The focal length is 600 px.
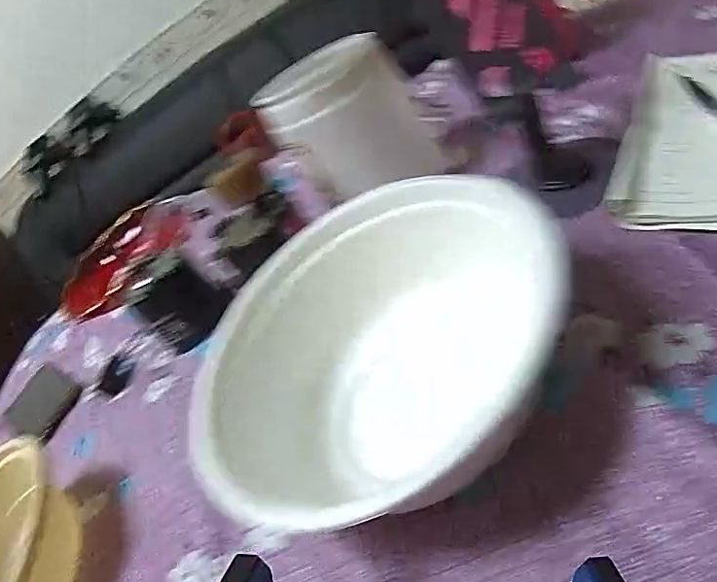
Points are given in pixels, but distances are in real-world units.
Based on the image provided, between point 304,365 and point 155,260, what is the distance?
198mm

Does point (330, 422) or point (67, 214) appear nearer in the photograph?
point (330, 422)

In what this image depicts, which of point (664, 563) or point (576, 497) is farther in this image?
point (576, 497)

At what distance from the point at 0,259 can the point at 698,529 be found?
6.502 ft

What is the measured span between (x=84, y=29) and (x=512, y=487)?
174.3cm

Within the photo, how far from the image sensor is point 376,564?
0.634ft

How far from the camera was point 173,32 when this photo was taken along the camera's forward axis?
1.502 meters

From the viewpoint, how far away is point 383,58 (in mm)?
346

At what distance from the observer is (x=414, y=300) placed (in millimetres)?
260

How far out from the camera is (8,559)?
0.327 metres

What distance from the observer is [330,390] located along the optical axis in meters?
0.259

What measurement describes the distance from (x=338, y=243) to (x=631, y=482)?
6.28 inches

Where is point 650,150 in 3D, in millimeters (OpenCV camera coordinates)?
(146, -79, 278)

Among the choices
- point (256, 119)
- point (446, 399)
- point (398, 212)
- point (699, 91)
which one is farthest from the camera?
point (256, 119)

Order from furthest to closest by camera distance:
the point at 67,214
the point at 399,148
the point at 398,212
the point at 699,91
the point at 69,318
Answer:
1. the point at 67,214
2. the point at 69,318
3. the point at 399,148
4. the point at 699,91
5. the point at 398,212

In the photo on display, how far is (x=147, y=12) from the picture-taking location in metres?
1.462

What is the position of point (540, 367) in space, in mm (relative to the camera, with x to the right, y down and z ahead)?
(49, 20, 156)

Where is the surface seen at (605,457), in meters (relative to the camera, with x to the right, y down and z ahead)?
(0.080, 0.052, 0.176)

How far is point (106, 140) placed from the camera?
149.6 cm

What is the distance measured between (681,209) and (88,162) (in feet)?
5.140

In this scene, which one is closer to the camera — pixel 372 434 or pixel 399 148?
pixel 372 434

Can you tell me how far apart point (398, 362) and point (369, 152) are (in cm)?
14.9

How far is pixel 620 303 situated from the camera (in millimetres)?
220
